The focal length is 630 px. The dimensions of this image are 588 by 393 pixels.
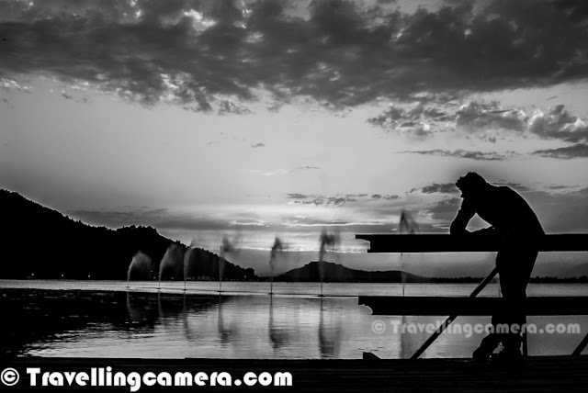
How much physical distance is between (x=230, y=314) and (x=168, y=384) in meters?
37.6

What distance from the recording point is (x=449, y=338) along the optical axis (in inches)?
1203

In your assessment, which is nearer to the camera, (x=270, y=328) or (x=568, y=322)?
(x=270, y=328)

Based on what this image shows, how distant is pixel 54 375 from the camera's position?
4.92 metres

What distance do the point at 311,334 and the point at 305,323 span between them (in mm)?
6920

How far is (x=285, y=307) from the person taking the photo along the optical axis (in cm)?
5669

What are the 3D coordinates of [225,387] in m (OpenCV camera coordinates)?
(-0.50, 1.41, 4.62)

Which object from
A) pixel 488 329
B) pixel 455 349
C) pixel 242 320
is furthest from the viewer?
pixel 242 320

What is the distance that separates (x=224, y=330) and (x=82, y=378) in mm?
24750

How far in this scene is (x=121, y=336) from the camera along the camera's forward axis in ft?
79.1

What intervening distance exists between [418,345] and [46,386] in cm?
2187

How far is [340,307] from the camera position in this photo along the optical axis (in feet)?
190

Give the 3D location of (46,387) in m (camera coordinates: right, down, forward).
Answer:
(-1.77, 1.36, 4.49)

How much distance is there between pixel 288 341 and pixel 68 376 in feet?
67.9

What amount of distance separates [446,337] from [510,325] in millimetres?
26938

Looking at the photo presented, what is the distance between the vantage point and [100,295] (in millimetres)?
77438

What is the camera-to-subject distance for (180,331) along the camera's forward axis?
89.0 feet

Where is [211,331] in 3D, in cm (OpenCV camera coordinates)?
(-362, 596, 2769)

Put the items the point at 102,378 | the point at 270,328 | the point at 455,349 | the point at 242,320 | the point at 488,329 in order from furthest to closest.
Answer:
1. the point at 242,320
2. the point at 270,328
3. the point at 455,349
4. the point at 488,329
5. the point at 102,378

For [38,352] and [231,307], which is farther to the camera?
[231,307]

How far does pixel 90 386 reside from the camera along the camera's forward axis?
14.9 feet

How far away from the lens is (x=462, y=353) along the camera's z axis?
23656 millimetres

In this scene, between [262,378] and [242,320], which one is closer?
[262,378]
